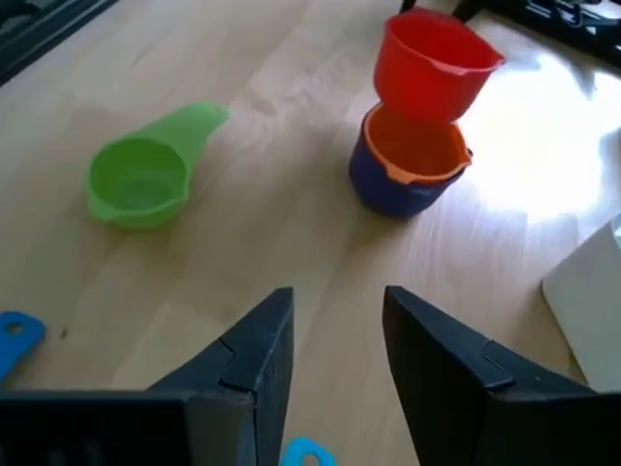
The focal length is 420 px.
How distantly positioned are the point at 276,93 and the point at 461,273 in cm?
22.6

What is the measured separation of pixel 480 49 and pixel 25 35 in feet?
1.165

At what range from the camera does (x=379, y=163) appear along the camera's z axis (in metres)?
0.301

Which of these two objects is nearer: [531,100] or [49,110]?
[49,110]

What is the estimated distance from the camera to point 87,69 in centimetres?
35.0

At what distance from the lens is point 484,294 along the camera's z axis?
32.1 centimetres

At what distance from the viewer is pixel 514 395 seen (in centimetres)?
5.5

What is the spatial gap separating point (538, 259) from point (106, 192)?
33.9 centimetres

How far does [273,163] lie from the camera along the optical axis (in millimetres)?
342

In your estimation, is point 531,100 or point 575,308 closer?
point 575,308

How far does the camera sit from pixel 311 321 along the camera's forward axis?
27.9 cm

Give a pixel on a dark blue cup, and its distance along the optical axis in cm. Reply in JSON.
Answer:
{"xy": [382, 188], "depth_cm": 31.5}

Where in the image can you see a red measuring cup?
[434, 58]

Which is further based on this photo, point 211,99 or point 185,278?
point 211,99

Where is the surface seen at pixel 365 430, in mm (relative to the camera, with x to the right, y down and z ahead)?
(33, 119, 251)

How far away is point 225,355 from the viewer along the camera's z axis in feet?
0.224

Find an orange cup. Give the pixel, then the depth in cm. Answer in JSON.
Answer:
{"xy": [417, 146], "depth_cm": 31.7}

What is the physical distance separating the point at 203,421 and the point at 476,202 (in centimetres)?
36.8

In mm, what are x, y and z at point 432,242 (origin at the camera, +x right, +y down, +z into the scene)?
(97, 8, 336)

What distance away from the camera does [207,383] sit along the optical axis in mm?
60
